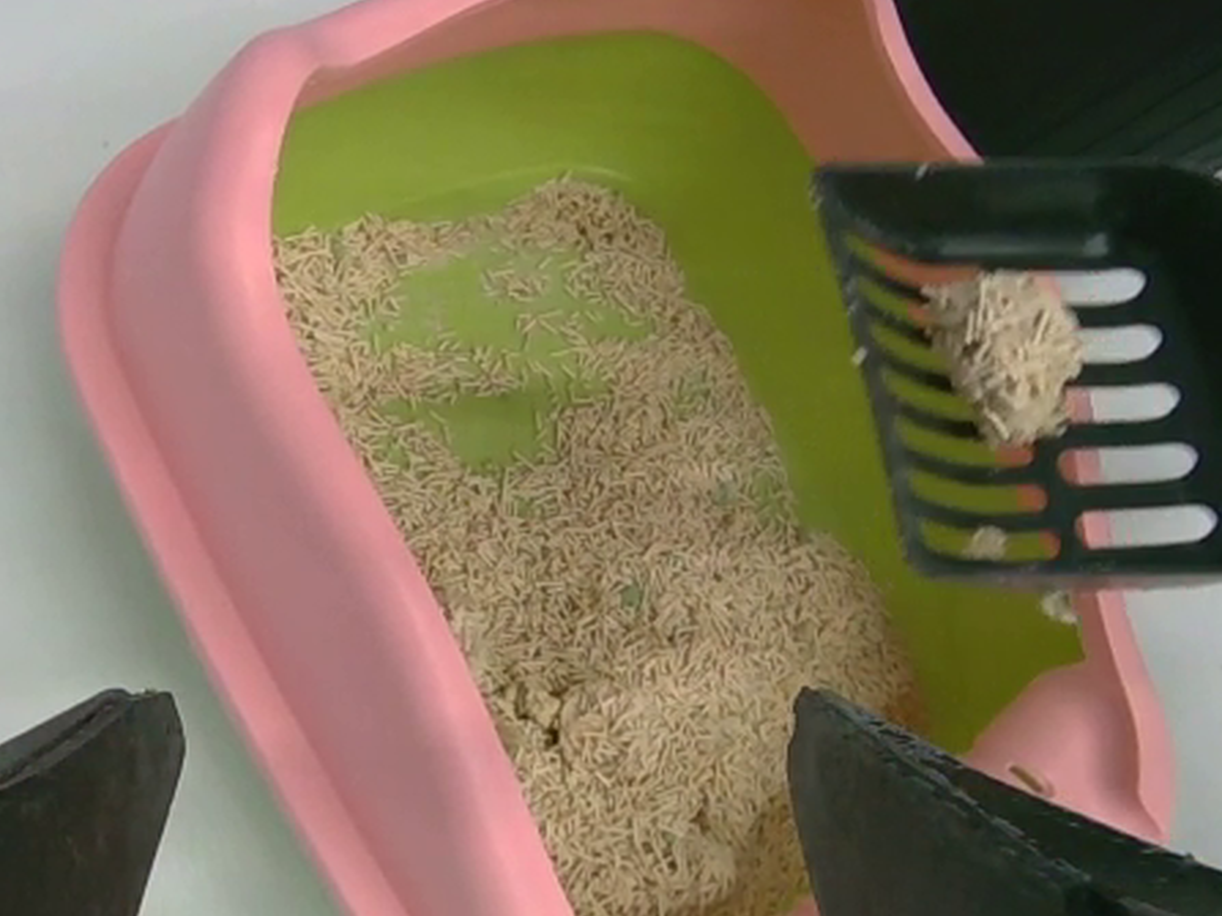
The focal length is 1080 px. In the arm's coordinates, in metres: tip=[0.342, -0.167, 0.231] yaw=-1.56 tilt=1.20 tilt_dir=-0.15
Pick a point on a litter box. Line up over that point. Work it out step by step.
Litter box: at (679, 66)
Where the gripper would land: (285, 790)
Offset right in the picture ~ 0.123 m
Offset up in the picture ~ 0.254 m
Picture right, in the arm's axes = (cos(yaw), sin(yaw)) = (cos(-1.56), sin(-1.56)) = (0.011, -1.000)
Picture up, in the arm's axes = (-sin(yaw), cos(yaw)) = (1.000, 0.011)
Move = offset right * picture right + offset up * picture up = 0.123 * (0.011, -1.000) + 0.254 * (1.000, 0.011) = (0.255, -0.120) m
Goal = tip + move = (0.342, -0.167) + (0.255, -0.120) = (0.597, -0.287) m
Distance to move = sqrt(0.255**2 + (-0.120)**2) = 0.282 m
Lined up before moving (within 0.02 m)? 0.282 >= 0.02, so no
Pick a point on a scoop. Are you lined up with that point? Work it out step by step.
Scoop: at (1171, 365)
Where the gripper would land: (285, 790)
Offset right in the picture ~ 0.176 m
Offset up in the picture ~ 0.094 m
Picture right, in the arm's axes = (cos(yaw), sin(yaw)) = (cos(-1.56), sin(-1.56)) = (0.011, -1.000)
Picture up, in the arm's axes = (-sin(yaw), cos(yaw)) = (1.000, 0.011)
Move = offset right * picture right + offset up * picture up = 0.176 * (0.011, -1.000) + 0.094 * (1.000, 0.011) = (0.096, -0.175) m
Goal = tip + move = (0.342, -0.167) + (0.096, -0.175) = (0.438, -0.342) m
Distance to move = sqrt(0.096**2 + (-0.175)**2) = 0.200 m
Lined up (within 0.02 m)? 0.200 >= 0.02, so no
